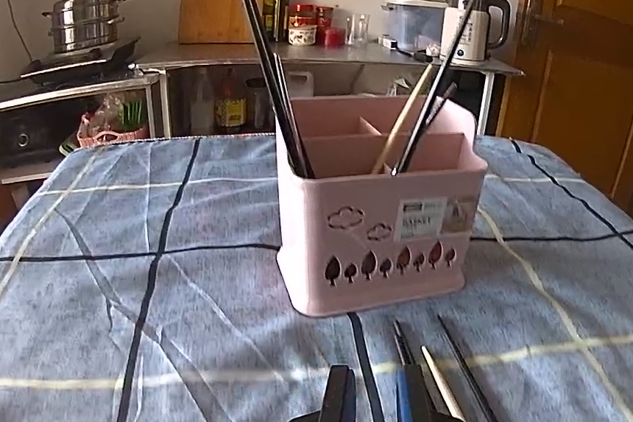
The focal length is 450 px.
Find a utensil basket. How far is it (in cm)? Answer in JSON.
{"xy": [383, 218], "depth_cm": 31.6}
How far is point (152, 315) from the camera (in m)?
0.314
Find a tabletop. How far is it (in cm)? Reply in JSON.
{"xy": [92, 336], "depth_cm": 28.7}
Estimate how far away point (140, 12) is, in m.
1.330
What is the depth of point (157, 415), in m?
0.244
